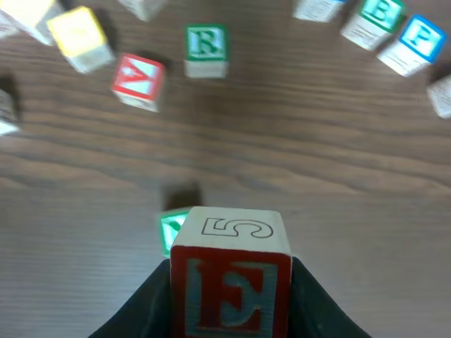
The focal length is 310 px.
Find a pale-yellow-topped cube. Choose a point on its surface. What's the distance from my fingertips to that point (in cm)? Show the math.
Where the fingertips would meet: at (220, 277), depth ≈ 9.5 cm
Pale-yellow-topped cube: at (75, 28), depth ≈ 21.5 cm
Ahead = object depth − fingertip depth = 21.5 − 9.5 = 12.0 cm
Right of the fingertips ≈ -10.4 cm
Down from the fingertips ≈ -13.4 cm
Total distance = √(ahead² + right² + down²) = √(12.0² + (-10.4)² + (-13.4)²) = 20.8 cm
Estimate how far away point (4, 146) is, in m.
0.23
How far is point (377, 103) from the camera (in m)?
0.27
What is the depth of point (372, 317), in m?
0.25
